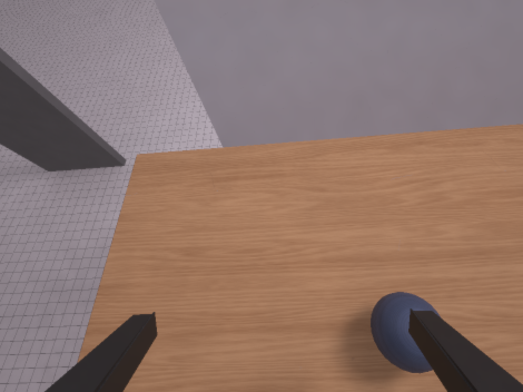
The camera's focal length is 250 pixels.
the ball lateral side vs the fingertips:
Right.
point (404,169) L/R of the jaws:
Right.
in-plane offset from the gripper axis to point (355,174):
Right: 6.5 cm, up: 3.8 cm.
claw alignment to point (307,98):
Right: 5.3 cm, up: 14.1 cm.
